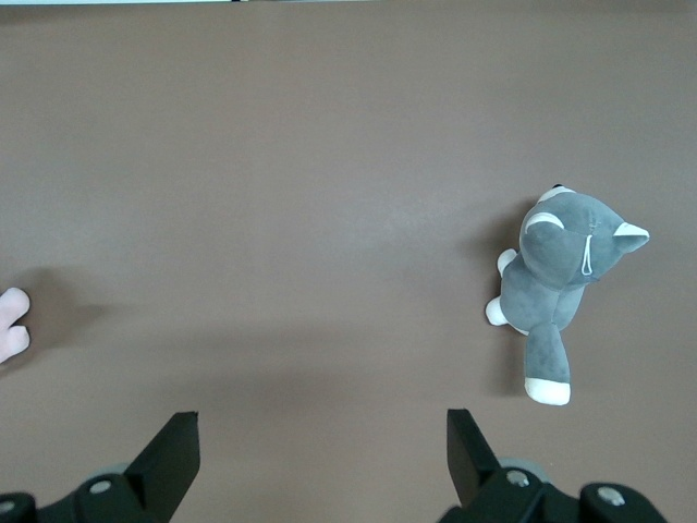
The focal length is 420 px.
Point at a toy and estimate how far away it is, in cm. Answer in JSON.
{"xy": [15, 300], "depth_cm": 59.0}
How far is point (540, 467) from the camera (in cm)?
62.1
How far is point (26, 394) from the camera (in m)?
0.614
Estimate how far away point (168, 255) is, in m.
0.616
